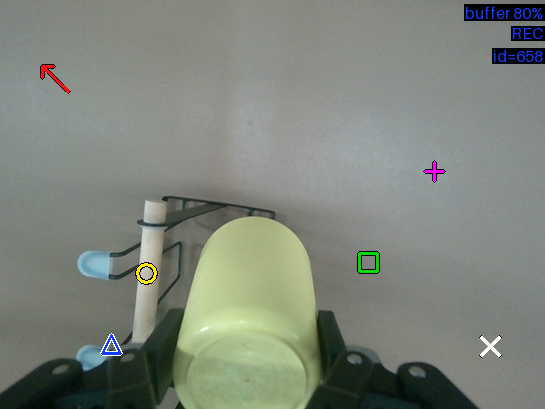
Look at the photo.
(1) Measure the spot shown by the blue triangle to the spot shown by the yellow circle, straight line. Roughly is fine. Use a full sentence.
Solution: The spot shown by the blue triangle and the spot shown by the yellow circle sit about 264 millimetres from each other.
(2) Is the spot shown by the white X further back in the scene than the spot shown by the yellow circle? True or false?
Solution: true
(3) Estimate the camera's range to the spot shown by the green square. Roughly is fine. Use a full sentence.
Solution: The z-distance from the camera to the spot shown by the green square is 373 millimetres.
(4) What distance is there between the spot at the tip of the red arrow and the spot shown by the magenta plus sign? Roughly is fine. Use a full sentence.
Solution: Measured in 3D, the distance from the spot at the tip of the red arrow to the spot shown by the magenta plus sign is 477 millimetres.
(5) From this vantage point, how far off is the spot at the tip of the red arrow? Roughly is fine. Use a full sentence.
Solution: The distance from the camera to the spot at the tip of the red arrow comes out to 395 millimetres.
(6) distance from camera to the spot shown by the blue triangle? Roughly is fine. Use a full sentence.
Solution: The spot shown by the blue triangle is at a depth of 411 millimetres.
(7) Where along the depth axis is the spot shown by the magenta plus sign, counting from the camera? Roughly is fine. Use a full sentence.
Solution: From the lens, the spot shown by the magenta plus sign is about 359 millimetres away.
